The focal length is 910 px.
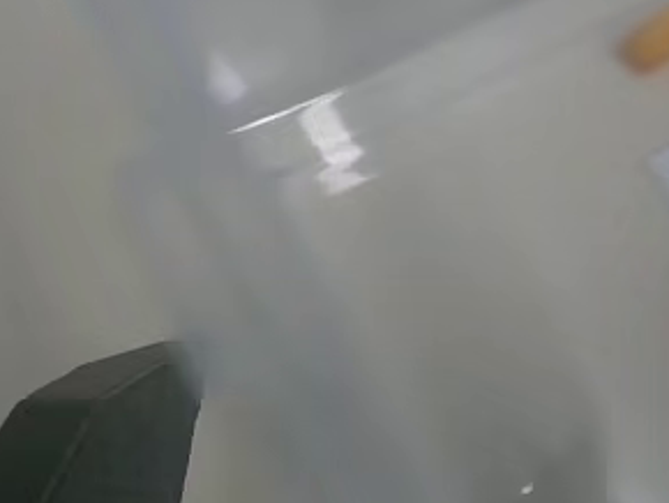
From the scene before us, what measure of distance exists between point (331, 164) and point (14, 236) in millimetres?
48

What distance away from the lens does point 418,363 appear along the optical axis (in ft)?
0.45

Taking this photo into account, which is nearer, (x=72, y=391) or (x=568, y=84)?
(x=72, y=391)

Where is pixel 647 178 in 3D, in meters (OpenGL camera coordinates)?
(0.053, 0.012, -0.150)

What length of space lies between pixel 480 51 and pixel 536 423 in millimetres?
65

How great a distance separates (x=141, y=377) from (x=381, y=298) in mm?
59

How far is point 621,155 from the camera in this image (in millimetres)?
151

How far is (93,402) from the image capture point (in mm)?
77

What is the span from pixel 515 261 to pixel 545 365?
1.7 centimetres

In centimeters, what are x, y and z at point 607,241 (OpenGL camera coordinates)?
(4.5, 0.2, -14.5)

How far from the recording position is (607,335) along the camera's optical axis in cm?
14.0

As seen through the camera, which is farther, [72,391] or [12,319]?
[12,319]

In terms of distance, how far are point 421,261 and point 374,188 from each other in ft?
0.05

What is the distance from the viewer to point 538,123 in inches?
6.01

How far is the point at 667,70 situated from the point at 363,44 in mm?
54

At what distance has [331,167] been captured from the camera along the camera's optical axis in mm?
148

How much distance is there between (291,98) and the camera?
151 mm

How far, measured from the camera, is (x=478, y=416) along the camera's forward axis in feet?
0.44

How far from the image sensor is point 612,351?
139 mm

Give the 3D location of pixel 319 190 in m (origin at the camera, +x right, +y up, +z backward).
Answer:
(-0.002, 0.010, -0.146)

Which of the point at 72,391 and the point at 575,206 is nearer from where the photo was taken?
the point at 72,391
